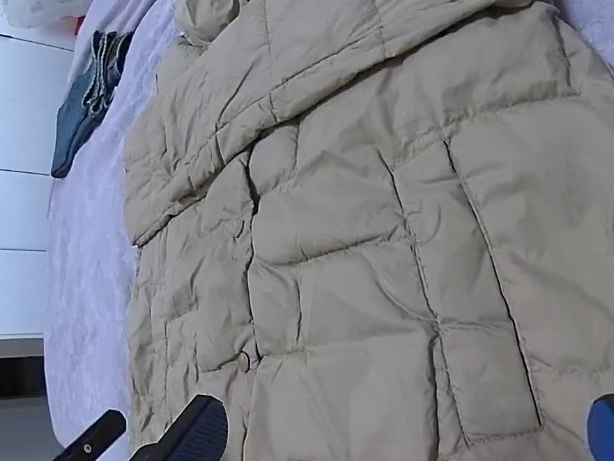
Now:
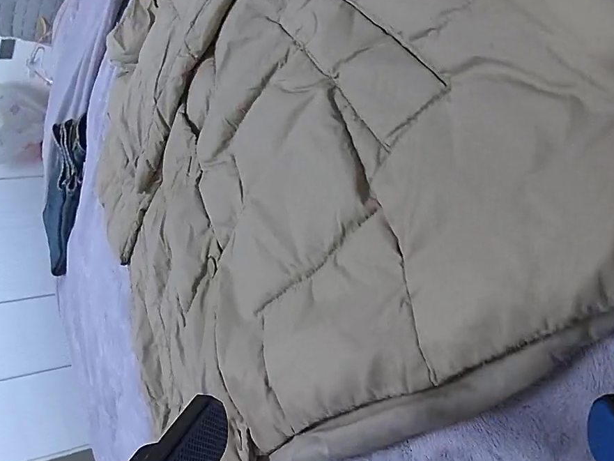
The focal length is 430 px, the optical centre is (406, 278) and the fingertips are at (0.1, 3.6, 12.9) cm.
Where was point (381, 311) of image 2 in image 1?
out of view
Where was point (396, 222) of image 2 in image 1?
out of view
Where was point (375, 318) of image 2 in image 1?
out of view
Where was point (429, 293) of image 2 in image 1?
out of view
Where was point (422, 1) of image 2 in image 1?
[560, 321]
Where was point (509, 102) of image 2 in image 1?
out of view
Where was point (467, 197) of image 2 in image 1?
out of view
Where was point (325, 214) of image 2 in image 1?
[389, 450]
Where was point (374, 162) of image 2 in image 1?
[451, 445]
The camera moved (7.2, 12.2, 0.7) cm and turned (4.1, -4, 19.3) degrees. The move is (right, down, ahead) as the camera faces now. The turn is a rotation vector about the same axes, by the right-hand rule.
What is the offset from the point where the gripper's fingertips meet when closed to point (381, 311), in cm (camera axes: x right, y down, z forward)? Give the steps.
Same point in image 1: out of view, so can't triangulate
Depth by eye ≈ 15.4 cm
Right of the camera = (x - centre x) * depth / focal length = (381 - 406) * 15.4 / 430 = -0.9 cm
Down from the camera = (y - centre y) * depth / focal length = (311 - 278) * 15.4 / 430 = 1.2 cm
Offset = (right, down, depth) - fingertips = (-0.9, 1.2, 15.4) - (0.1, 3.6, 12.9) = (-1.0, -2.4, 2.5) cm
Between the fingers? no
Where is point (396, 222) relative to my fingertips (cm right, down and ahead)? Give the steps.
Same point in image 1: out of view, so can't triangulate
Depth by eye ≈ 15.3 cm
Right of the camera = (x - centre x) * depth / focal length = (396 - 406) * 15.3 / 430 = -0.4 cm
Down from the camera = (y - centre y) * depth / focal length = (222 - 278) * 15.3 / 430 = -2.0 cm
Offset = (right, down, depth) - fingertips = (-0.4, -2.0, 15.3) - (0.1, 3.6, 12.9) = (-0.5, -5.6, 2.4) cm
Between the fingers? no
